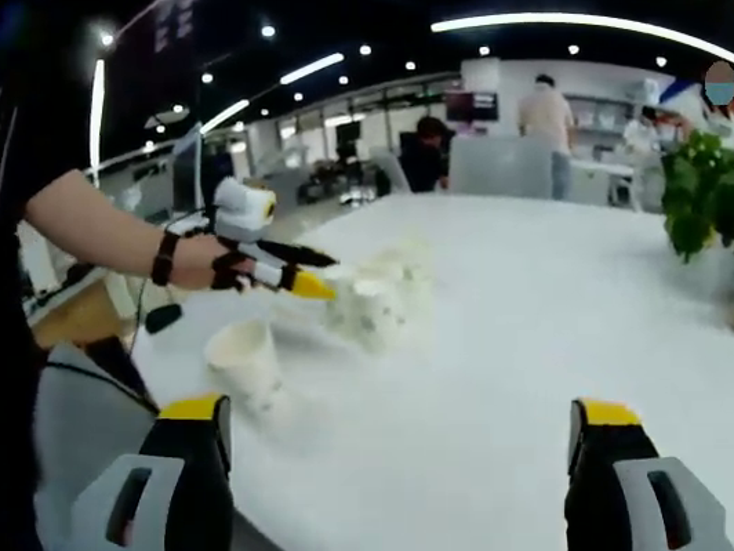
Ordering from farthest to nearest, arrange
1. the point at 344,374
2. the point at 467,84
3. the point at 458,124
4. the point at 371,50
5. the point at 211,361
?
the point at 467,84 → the point at 371,50 → the point at 458,124 → the point at 344,374 → the point at 211,361

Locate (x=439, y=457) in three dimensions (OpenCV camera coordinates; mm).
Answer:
(58, 158, 212)

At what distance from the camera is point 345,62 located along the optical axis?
14.277 feet

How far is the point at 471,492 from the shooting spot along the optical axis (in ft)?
0.570

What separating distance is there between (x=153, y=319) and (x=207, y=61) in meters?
0.588

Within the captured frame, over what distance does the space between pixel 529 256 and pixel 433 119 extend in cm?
193.5

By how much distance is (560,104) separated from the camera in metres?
1.620

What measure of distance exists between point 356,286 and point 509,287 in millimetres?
263

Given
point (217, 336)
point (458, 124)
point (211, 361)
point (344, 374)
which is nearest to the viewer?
point (211, 361)

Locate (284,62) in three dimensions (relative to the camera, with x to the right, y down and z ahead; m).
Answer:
(-1.444, -3.441, 3.740)

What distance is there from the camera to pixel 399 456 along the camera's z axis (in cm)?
22.1

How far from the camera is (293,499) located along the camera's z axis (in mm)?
190

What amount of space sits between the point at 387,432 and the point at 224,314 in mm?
405

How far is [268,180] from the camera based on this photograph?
507.3 centimetres

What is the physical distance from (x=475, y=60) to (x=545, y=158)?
15.195ft

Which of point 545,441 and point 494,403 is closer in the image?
point 545,441

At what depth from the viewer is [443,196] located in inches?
45.78

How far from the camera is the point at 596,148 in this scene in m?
3.222

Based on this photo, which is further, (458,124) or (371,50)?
(371,50)

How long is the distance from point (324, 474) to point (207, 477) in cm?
19.7

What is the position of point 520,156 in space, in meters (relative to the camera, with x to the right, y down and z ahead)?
(0.592, -0.469, 0.966)

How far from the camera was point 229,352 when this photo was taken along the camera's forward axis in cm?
26.3

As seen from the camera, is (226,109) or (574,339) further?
(226,109)
